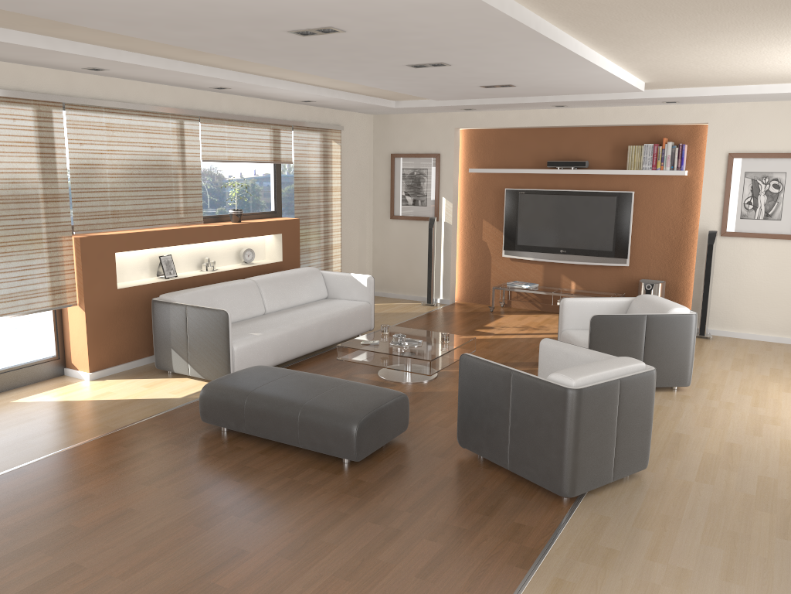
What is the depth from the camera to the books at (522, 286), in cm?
869.5
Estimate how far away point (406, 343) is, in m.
5.91
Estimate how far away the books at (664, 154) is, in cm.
778.3
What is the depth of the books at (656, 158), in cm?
782.8
